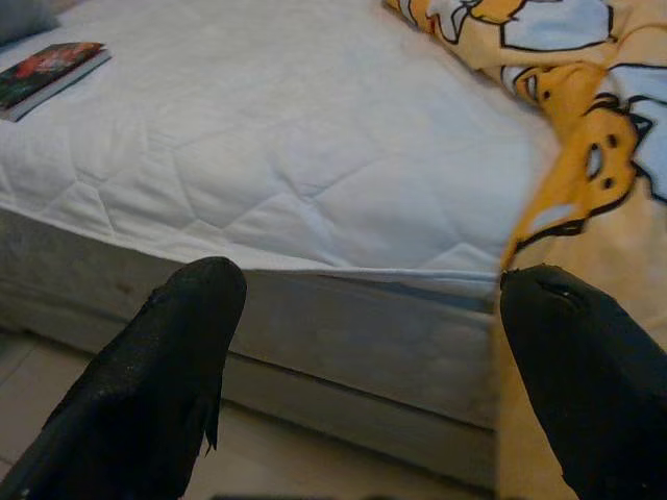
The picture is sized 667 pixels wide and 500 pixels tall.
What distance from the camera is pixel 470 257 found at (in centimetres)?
37.2

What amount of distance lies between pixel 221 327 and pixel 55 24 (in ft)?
3.330

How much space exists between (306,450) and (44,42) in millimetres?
881

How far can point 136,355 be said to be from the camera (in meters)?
0.062

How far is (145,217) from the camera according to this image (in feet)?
1.553

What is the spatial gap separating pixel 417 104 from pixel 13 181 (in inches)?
19.99

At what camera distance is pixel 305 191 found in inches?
16.66

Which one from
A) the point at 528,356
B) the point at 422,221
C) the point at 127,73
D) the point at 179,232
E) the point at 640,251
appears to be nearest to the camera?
the point at 528,356

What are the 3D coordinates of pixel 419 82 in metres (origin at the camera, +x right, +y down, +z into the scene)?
(0.097, -0.199, 0.498)

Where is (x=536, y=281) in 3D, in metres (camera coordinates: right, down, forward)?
(0.041, 0.006, 0.087)

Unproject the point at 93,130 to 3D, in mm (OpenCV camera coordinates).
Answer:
(-304, -149, 521)

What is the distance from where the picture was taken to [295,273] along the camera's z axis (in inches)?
16.50

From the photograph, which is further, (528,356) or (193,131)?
(193,131)

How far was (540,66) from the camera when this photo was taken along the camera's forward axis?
1.364 feet

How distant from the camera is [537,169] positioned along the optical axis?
1.223ft

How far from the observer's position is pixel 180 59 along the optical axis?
62.3 cm

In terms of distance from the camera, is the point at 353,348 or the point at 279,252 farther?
the point at 353,348

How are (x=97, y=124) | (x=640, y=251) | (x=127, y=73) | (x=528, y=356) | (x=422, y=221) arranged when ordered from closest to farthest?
(x=528, y=356) → (x=640, y=251) → (x=422, y=221) → (x=97, y=124) → (x=127, y=73)

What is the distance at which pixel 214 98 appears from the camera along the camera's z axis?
20.92 inches

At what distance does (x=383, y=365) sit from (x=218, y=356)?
17.40 inches

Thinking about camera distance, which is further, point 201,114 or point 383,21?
point 383,21

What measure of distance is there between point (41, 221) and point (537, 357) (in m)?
0.601

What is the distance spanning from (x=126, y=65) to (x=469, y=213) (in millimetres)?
562
